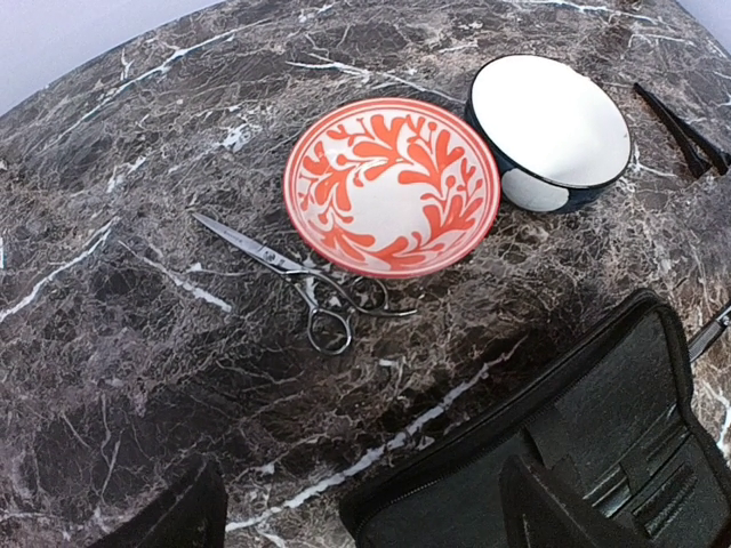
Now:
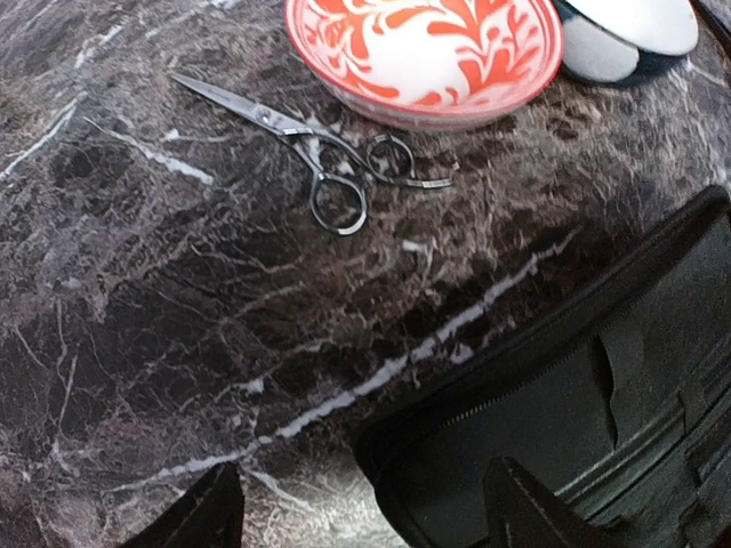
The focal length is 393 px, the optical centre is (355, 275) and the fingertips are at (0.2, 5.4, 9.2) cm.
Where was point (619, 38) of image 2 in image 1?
[550, 182]
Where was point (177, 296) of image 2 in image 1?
[205, 399]
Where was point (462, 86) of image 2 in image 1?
[425, 230]
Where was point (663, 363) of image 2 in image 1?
[597, 442]
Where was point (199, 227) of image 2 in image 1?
[221, 346]
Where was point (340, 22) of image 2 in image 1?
[327, 180]
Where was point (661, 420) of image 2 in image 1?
[605, 487]
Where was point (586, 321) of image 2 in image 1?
[524, 411]
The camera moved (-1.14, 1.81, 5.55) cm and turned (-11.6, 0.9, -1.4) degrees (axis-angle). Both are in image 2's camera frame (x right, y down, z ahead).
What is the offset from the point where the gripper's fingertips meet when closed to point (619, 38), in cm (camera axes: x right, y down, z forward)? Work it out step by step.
Match in image 1: (550, 182)
Lens distortion: too large to triangulate
Depth by eye: about 12.4 cm
Right of the camera: about 11.7 cm
Down from the camera: about -10.5 cm
Offset = (right, down, depth) - fingertips = (11.7, -10.5, 12.4) - (0.2, 5.4, 9.2) = (11.5, -15.9, 3.2) cm
Between the fingers? no
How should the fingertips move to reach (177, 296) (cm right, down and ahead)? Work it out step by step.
Match in image 1: (205, 399)
Lens distortion: too large to triangulate
Depth by eye: about 17.6 cm
Right of the camera: about -8.6 cm
Down from the camera: about 1.0 cm
Offset = (right, down, depth) - fingertips = (-8.6, 1.0, 17.6) - (0.2, 5.4, 9.2) = (-8.8, -4.4, 8.4) cm
Between the fingers? no
